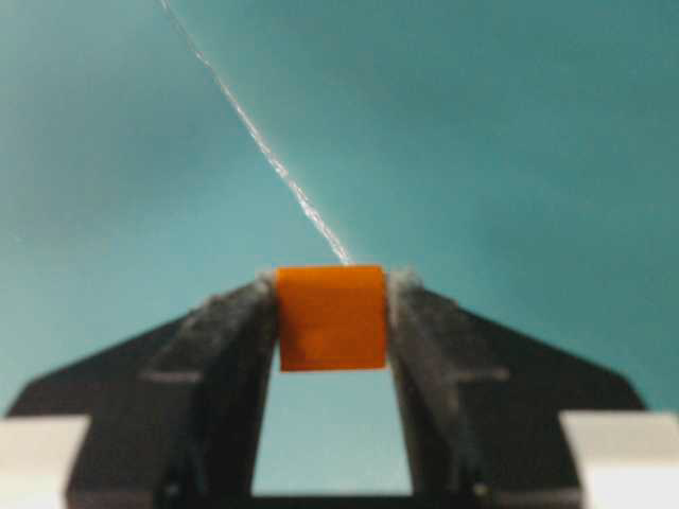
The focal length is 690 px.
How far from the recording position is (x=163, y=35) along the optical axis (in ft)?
1.180

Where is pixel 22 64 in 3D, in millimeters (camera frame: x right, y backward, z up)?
(-159, -350, 102)

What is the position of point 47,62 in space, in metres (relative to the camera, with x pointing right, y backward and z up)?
(-0.147, -0.351, 0.103)

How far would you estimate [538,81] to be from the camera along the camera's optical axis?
341 millimetres

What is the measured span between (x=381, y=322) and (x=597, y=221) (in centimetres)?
21.5

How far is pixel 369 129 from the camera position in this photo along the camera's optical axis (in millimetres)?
339

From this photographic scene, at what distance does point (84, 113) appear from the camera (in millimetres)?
349

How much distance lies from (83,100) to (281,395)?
17.9 centimetres

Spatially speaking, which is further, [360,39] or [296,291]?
[360,39]

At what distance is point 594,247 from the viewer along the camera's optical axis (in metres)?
0.330

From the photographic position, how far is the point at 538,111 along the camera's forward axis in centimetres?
33.8

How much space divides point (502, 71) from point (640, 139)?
0.247ft

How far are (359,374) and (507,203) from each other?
0.362ft

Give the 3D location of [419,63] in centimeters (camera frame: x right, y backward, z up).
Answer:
(4.2, -34.3, 10.0)

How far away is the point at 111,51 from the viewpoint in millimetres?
355

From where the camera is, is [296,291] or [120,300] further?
[120,300]

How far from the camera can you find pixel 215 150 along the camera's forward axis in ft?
1.157

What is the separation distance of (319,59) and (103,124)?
0.114m

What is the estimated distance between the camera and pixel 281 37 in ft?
1.145

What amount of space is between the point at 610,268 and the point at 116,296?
0.782 ft

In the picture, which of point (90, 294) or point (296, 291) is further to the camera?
point (90, 294)
